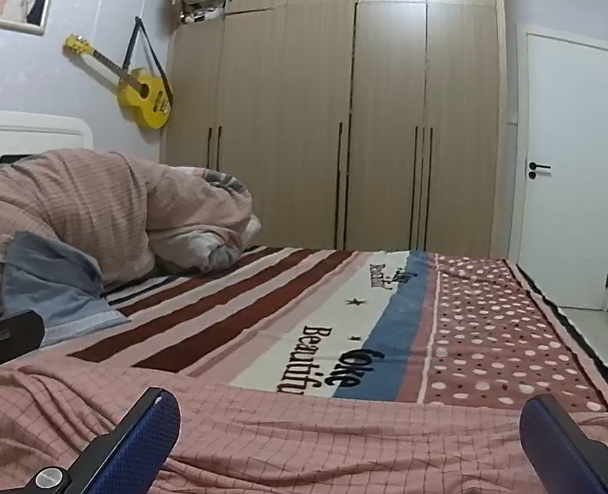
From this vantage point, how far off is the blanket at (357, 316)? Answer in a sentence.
The blanket at (357, 316) lies at roughly 0.80 m from the camera.
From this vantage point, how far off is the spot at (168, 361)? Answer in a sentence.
The spot at (168, 361) lies at roughly 0.57 m from the camera.
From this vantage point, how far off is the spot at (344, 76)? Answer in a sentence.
The spot at (344, 76) lies at roughly 2.20 m from the camera.
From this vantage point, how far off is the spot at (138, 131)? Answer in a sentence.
The spot at (138, 131) lies at roughly 2.44 m from the camera.
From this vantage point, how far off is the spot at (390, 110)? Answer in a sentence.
The spot at (390, 110) lies at roughly 2.16 m from the camera.
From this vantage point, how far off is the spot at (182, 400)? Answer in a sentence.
The spot at (182, 400) lies at roughly 0.46 m from the camera.
